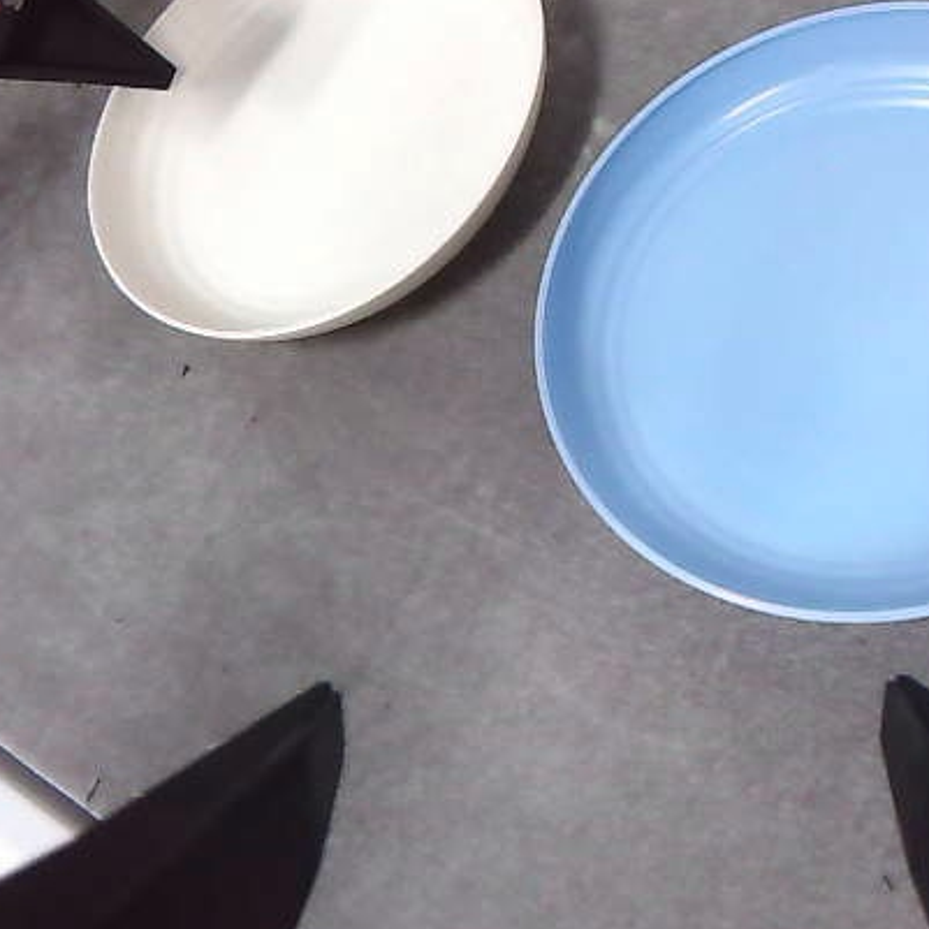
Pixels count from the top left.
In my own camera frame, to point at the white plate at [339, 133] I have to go up.
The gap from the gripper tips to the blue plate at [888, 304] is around 23.4 centimetres.
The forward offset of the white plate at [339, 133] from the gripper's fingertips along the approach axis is 34.0 centimetres.
